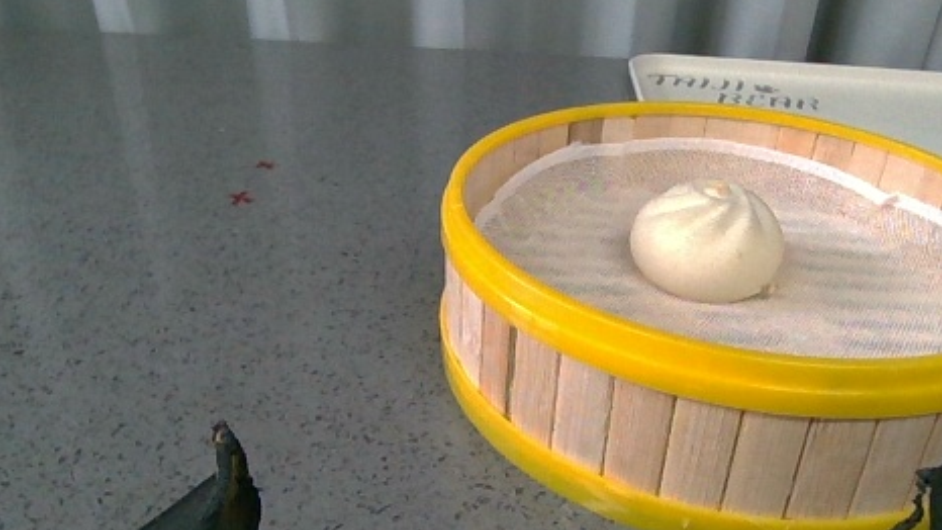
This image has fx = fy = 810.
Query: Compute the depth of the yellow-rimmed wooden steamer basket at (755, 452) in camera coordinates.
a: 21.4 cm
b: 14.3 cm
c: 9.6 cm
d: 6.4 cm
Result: a
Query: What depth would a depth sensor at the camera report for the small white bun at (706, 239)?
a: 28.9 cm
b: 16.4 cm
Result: a
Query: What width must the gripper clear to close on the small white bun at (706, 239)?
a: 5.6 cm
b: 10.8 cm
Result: a
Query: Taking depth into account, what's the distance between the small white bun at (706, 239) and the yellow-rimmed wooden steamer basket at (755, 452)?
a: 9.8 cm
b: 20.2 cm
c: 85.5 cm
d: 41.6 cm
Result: a
